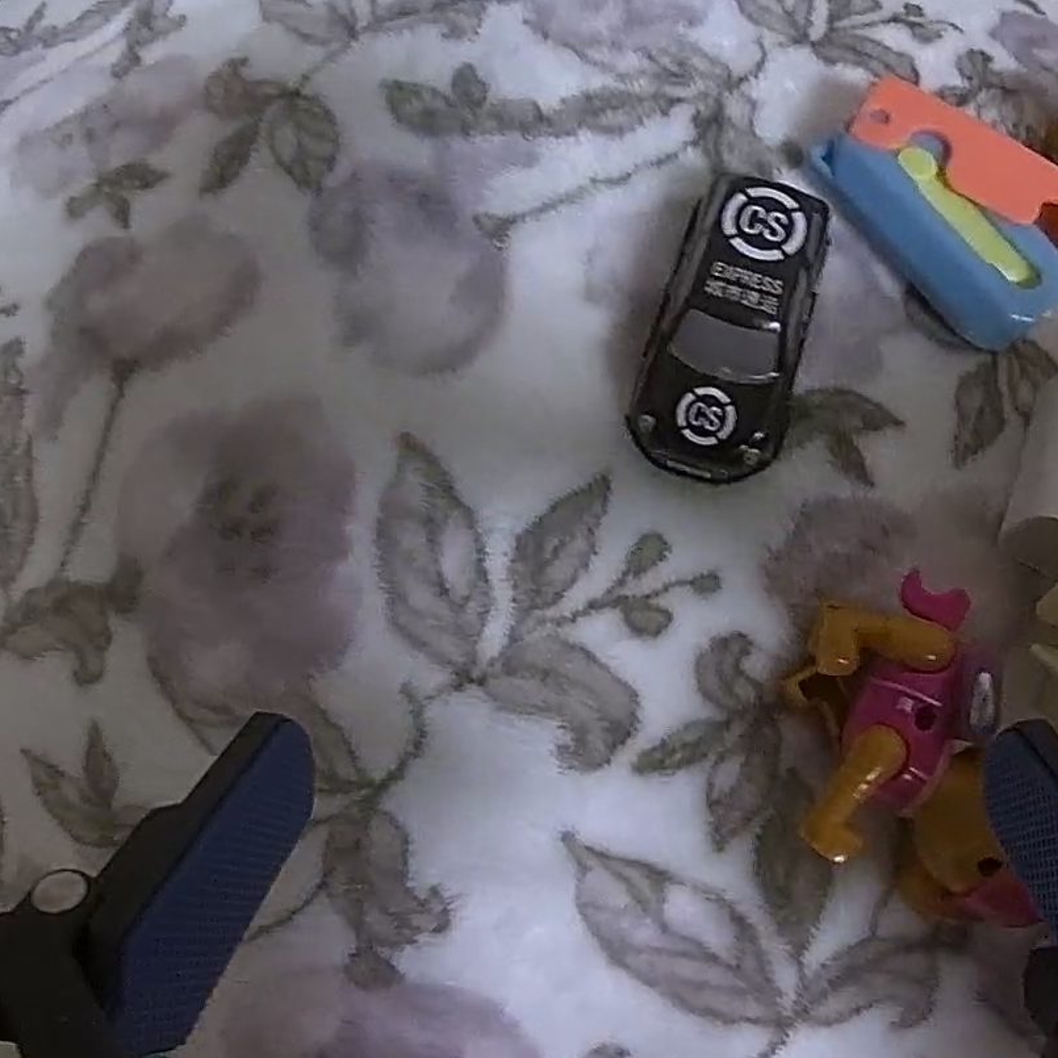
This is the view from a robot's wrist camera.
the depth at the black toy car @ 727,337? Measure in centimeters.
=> Looks like 15.8 cm.
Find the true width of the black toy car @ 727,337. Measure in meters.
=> 0.029 m, roughly.
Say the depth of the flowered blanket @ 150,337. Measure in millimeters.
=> It's 175 mm away.
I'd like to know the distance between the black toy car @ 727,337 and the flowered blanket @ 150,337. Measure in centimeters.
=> It comes to 14.2 cm.
